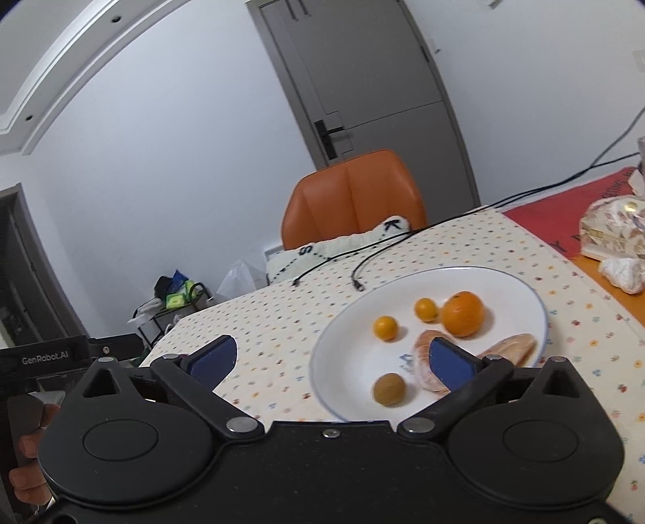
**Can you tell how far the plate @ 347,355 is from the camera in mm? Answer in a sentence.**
The z-distance from the camera to the plate @ 347,355 is 279 mm.

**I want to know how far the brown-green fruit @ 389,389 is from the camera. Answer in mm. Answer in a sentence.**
From where the picture was taken, the brown-green fruit @ 389,389 is about 207 mm away.

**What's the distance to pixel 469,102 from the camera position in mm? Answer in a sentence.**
From the look of it, pixel 469,102 is 1235 mm from the camera.

